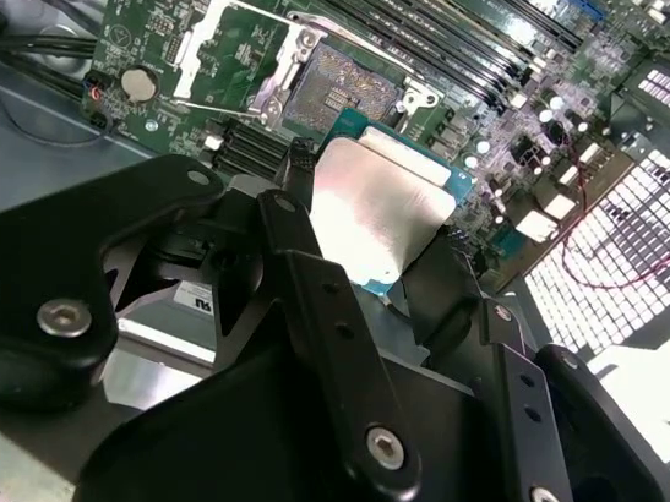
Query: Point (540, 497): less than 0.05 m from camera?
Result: No.
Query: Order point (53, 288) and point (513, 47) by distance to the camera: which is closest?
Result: point (53, 288)
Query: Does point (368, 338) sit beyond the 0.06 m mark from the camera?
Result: Yes.
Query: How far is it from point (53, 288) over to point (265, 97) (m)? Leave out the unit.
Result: 0.251
